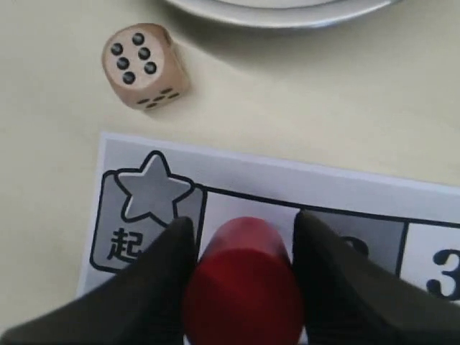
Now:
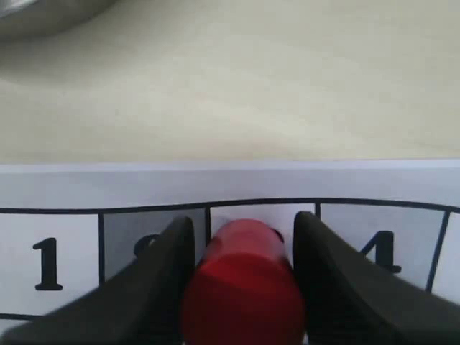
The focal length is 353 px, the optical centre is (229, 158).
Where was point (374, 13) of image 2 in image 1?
out of view
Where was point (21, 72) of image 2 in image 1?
[253, 71]
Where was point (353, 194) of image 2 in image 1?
out of view
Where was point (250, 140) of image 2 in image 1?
out of view
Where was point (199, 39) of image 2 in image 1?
[427, 67]
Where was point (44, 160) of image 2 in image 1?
[261, 153]
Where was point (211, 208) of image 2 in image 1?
[411, 224]
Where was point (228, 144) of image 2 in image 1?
[439, 168]
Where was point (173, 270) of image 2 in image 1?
on the gripper
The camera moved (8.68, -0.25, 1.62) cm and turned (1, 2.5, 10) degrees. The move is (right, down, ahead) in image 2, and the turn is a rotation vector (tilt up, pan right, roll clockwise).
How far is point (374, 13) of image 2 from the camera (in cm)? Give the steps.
Match in image 1: out of view, so can't triangulate
Depth by eye ≈ 14.6 cm
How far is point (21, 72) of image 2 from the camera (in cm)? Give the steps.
Match in image 1: (253, 71)
Lens distortion: small
Corrected for the turn = (253, 71) rotated by (-1, -2.5, -10) degrees = (223, 76)
Disparity in x = 223 − 21 = 202 px
Pixels from centre = 223 − 229 = -6 px
Depth = (focal length × move right − pixels from centre × move ahead) / disparity = (353 × 8.68 − (-6) × 1.62) / 202 = (3064.04 − (-9.72)) / 202 = 3073.76 / 202 = 15.2 cm
